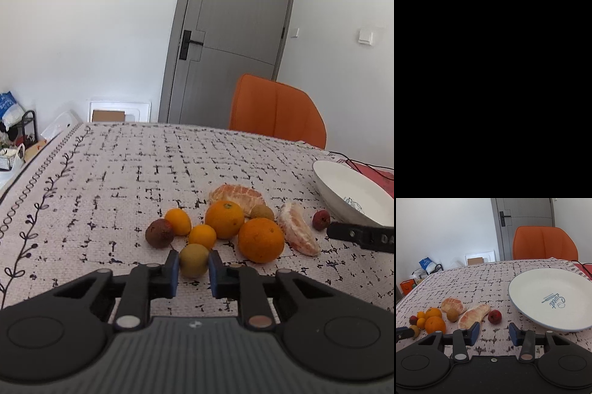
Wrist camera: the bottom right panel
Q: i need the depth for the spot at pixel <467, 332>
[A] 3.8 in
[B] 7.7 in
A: A
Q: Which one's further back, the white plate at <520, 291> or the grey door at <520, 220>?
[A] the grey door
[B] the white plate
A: A
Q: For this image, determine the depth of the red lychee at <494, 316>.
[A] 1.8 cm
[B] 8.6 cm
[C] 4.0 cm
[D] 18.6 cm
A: D
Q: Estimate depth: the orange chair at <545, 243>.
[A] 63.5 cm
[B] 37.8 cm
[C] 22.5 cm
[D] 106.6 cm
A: A
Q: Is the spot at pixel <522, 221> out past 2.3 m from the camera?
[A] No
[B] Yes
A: A
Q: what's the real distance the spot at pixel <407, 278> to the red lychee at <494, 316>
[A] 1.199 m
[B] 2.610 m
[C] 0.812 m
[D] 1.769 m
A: B
